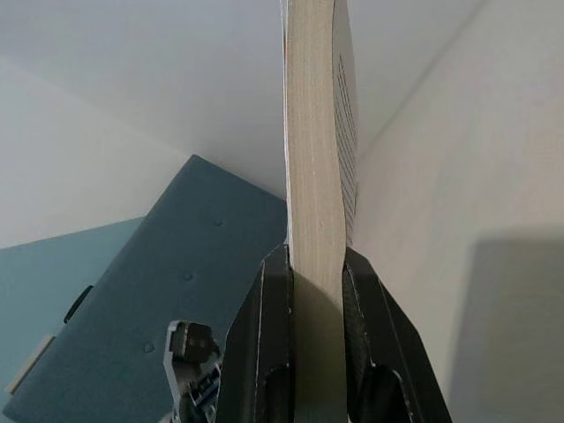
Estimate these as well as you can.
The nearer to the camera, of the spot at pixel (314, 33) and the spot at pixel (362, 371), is the spot at pixel (362, 371).
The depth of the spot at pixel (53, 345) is 0.870 metres.
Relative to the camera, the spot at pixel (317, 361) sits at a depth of 0.077 metres.
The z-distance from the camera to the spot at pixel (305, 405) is 0.076 metres.
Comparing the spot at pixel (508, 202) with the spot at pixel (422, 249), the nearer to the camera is the spot at pixel (508, 202).
